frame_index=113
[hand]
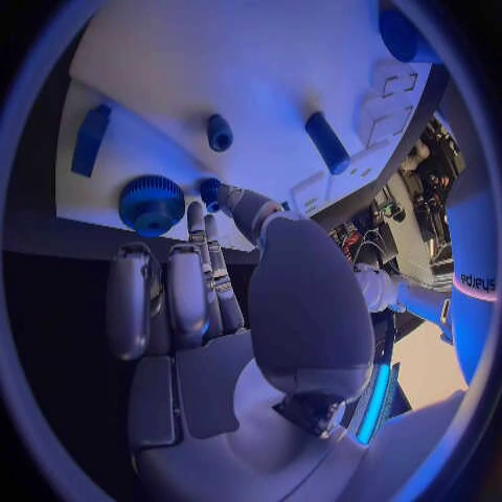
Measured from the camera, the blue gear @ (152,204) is 9.5cm away.
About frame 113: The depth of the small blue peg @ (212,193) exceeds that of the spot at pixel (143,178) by 3.3cm.
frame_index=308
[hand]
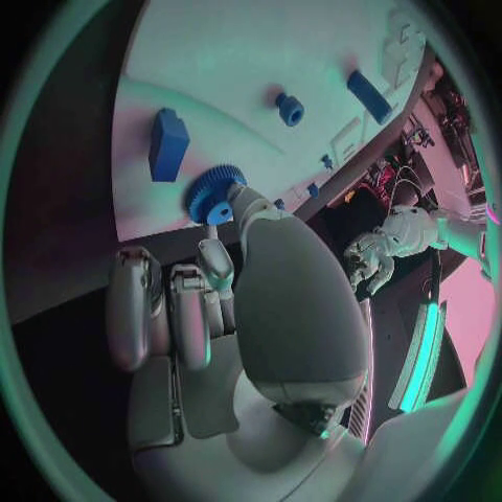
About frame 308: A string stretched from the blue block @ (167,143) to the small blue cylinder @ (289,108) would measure 6.3cm.
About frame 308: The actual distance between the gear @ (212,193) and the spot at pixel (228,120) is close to 4.9cm.
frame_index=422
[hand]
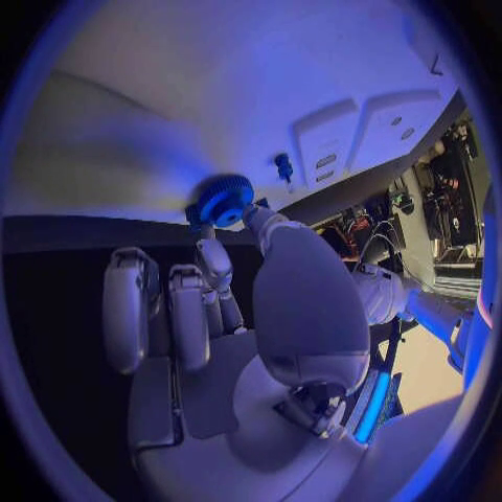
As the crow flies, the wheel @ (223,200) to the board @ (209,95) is 8.4cm.
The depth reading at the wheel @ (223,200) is 13.1cm.
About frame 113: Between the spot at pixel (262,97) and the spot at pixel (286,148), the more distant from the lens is the spot at pixel (286,148).
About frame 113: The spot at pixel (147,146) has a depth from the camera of 6.5cm.
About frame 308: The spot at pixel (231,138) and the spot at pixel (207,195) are 4.1cm apart.
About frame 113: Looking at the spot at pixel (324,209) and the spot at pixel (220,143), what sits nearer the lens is the spot at pixel (220,143).
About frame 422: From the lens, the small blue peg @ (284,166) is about 11.7cm away.
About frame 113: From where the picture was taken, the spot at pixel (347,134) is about 10.3cm away.
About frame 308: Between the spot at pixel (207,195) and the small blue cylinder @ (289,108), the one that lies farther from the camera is the spot at pixel (207,195).
